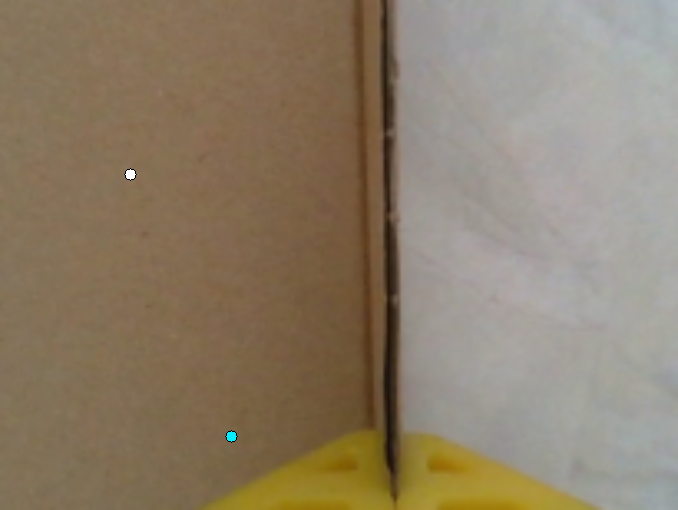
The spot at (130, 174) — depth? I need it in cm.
The depth is 14.9 cm.

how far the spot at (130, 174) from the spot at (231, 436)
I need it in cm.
Somewhere around 6.8 cm.

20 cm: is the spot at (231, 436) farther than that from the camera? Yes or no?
no

